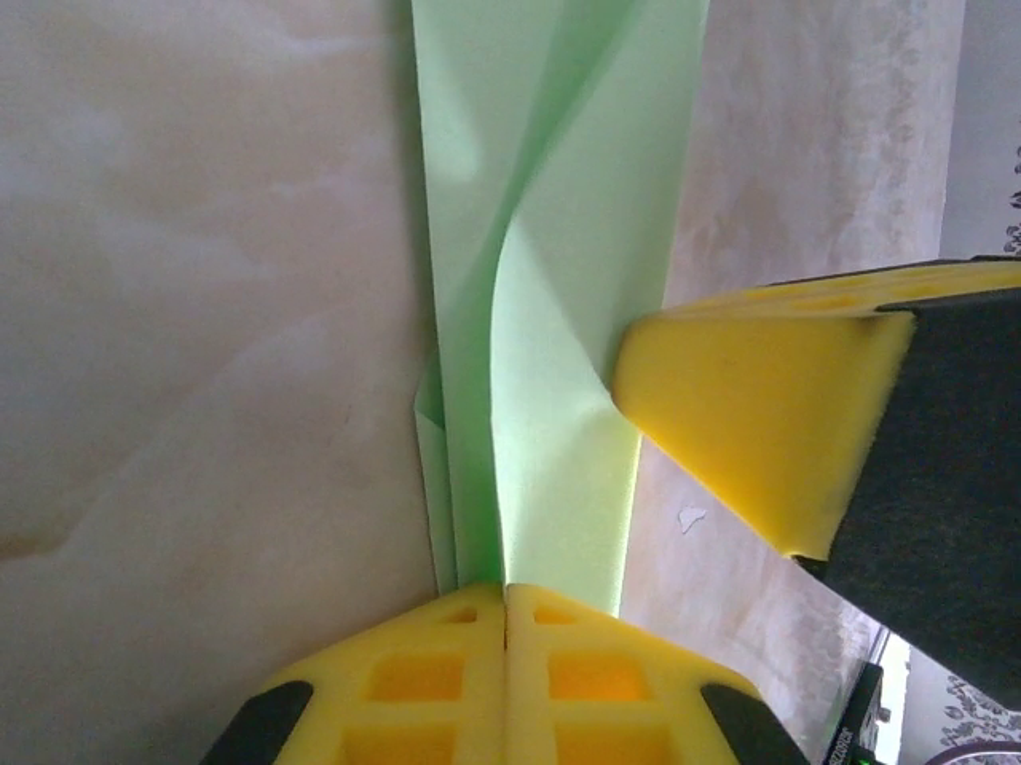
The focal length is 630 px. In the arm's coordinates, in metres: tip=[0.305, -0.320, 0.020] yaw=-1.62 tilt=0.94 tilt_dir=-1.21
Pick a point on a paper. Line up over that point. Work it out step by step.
Paper: pixel (559, 102)
Spot straight below the gripper: (475, 604)
Offset right in the image ~ 0.009 m
Offset up in the image ~ 0.075 m
Image right, in the arm's axes = (cos(yaw), sin(yaw)) = (cos(-1.62), sin(-1.62)) = (-0.049, -0.999)
Image up, in the arm's axes = (-sin(yaw), cos(yaw)) = (0.999, -0.049)
Move = offset right * image right + offset up * image up = 0.009 * (-0.049, -0.999) + 0.075 * (0.999, -0.049) = (0.074, -0.013) m
Target = tip + move = (0.305, -0.320) + (0.074, -0.013) = (0.379, -0.333) m
Length of the move = sqrt(0.074**2 + (-0.013)**2) = 0.075 m
Lined up before moving (within 0.02 m)? 0.075 >= 0.02, so no
